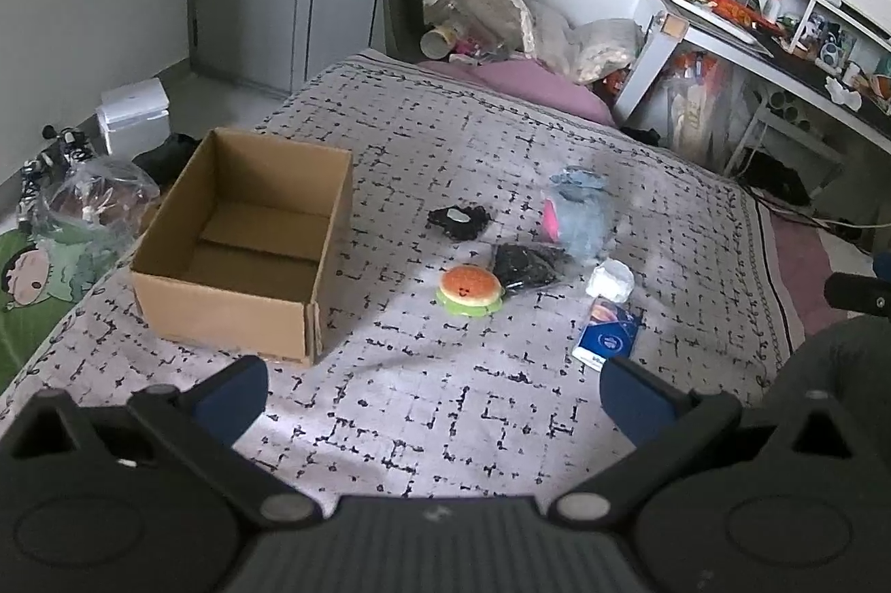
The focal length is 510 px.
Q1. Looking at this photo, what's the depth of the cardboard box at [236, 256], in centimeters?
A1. 49.2

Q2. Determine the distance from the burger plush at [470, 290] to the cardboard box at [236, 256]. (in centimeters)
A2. 23.9

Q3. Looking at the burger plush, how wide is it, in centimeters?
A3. 6.1

